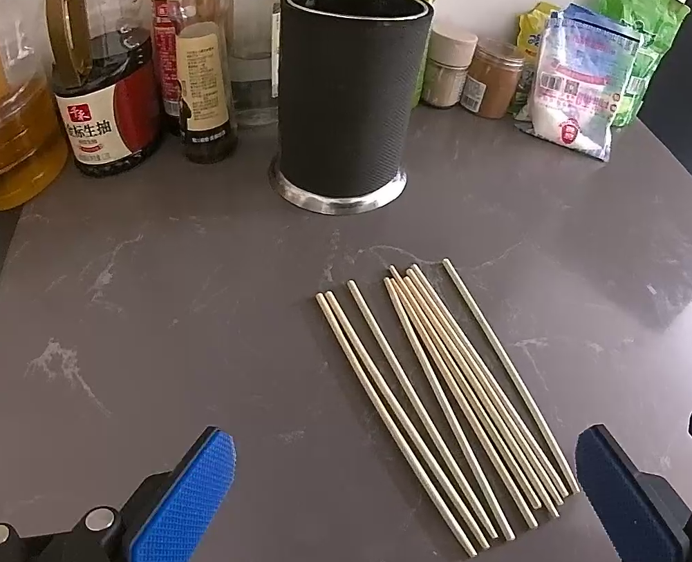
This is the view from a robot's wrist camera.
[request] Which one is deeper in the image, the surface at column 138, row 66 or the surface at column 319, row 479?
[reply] The surface at column 138, row 66 is the more distant one.
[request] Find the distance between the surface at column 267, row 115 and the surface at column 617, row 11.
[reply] Somewhere around 0.448 m.
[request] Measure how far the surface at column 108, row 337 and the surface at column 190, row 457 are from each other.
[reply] 0.209 m
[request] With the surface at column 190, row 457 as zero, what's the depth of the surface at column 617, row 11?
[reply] By about 0.287 m.
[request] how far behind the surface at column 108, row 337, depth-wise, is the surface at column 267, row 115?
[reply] My estimate is 0.145 m.
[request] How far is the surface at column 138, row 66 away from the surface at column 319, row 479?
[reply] I get 0.347 m.
